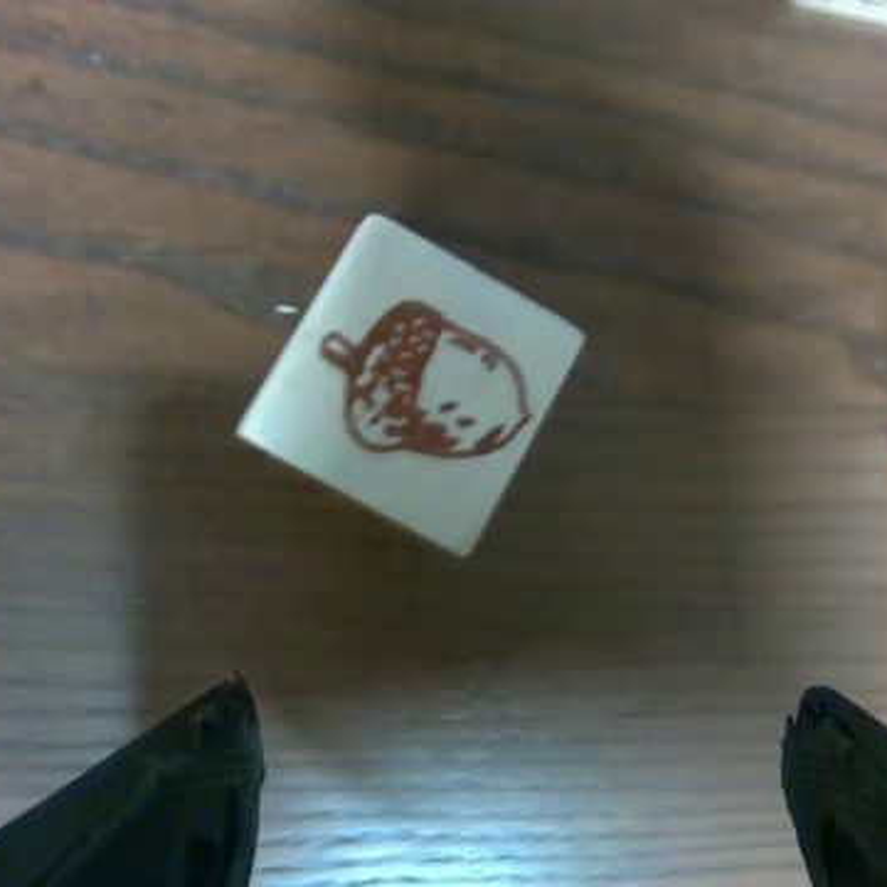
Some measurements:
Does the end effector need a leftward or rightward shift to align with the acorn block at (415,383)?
left
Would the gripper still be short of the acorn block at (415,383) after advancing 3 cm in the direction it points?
no
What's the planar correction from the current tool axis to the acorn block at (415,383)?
left: 1.2 cm; up: 3.8 cm
